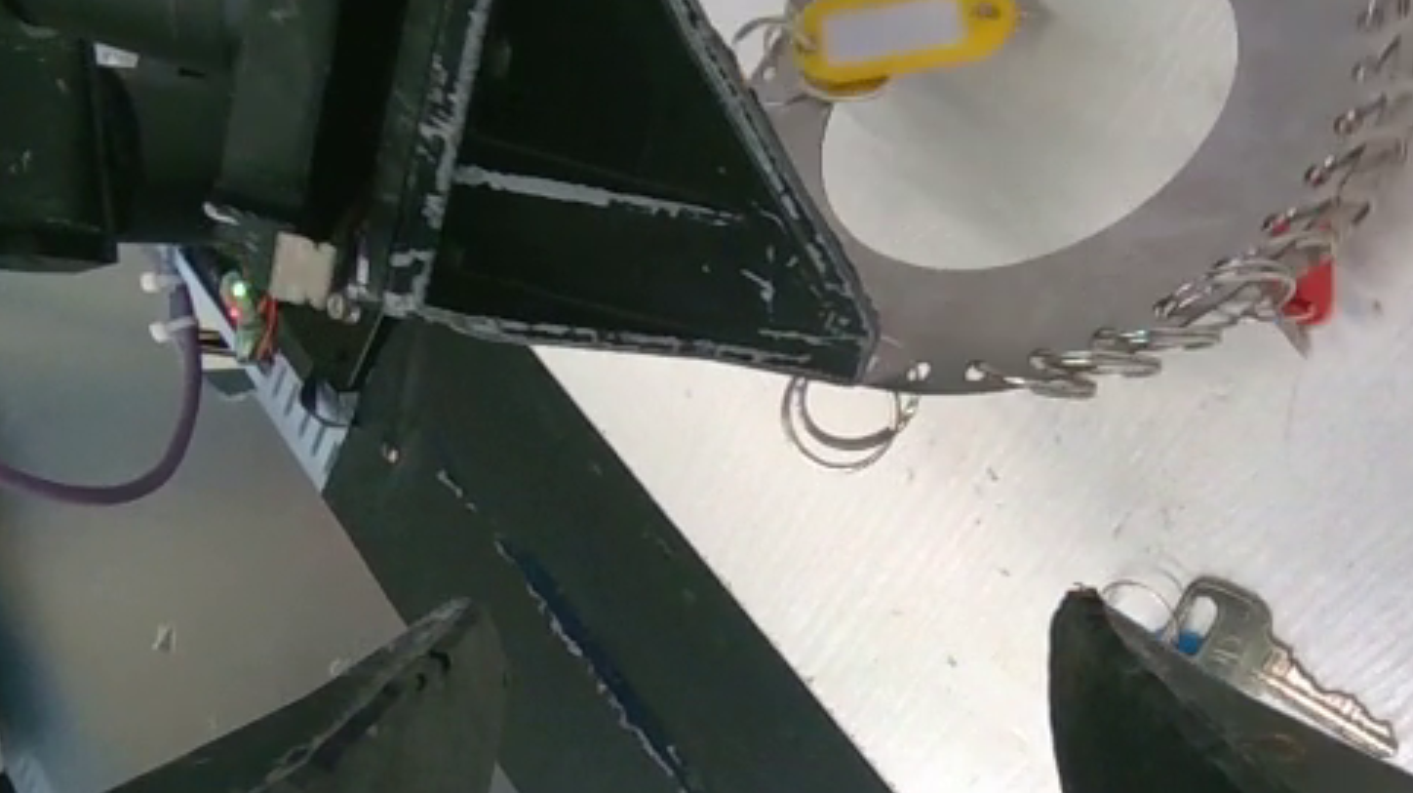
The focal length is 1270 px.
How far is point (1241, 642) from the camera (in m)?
0.277
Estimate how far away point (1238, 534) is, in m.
0.277
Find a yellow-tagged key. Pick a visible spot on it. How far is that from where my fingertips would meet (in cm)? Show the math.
Where the fingertips would meet: pixel (772, 628), depth ≈ 14.9 cm
Yellow-tagged key: pixel (922, 24), depth ≈ 30.3 cm
Forward = object depth − fingertip depth = 30.3 − 14.9 = 15.4 cm
Right of the fingertips ≈ 3.5 cm
Down from the fingertips ≈ -12.6 cm
Straight-line distance = √(forward² + right² + down²) = √(15.4² + 3.5² + (-12.6)²) = 20.2 cm
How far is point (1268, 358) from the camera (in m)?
0.269
